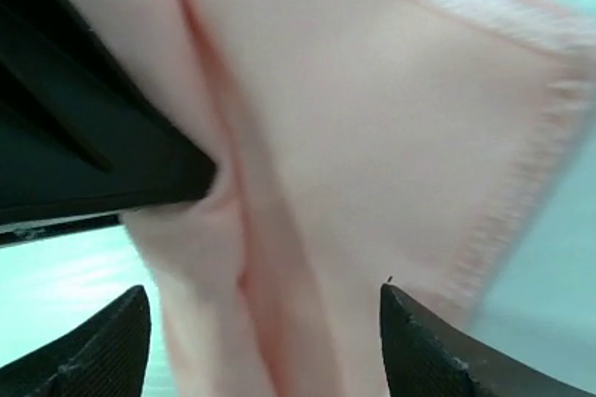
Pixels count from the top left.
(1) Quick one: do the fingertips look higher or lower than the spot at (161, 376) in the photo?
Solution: Higher.
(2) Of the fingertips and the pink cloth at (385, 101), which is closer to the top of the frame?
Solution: The pink cloth at (385, 101).
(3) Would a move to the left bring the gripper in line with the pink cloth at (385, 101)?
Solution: No.
